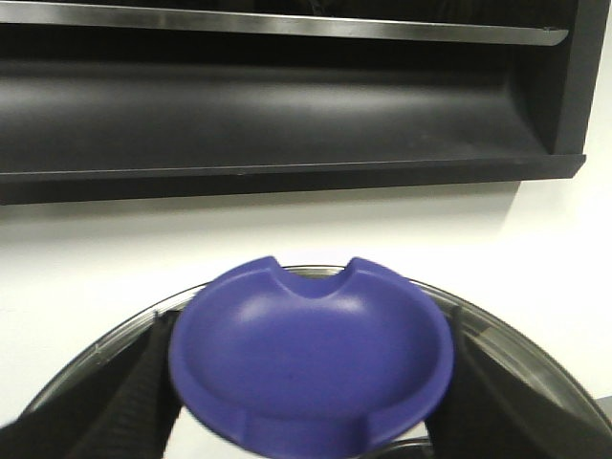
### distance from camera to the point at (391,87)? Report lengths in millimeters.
Somewhere near 428 mm.

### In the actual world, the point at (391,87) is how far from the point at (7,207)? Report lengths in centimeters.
Roughly 34.0 cm.

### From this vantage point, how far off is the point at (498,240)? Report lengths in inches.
It's about 20.6 in away.

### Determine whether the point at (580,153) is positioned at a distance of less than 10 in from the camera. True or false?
false

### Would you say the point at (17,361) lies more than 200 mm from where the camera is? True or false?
true

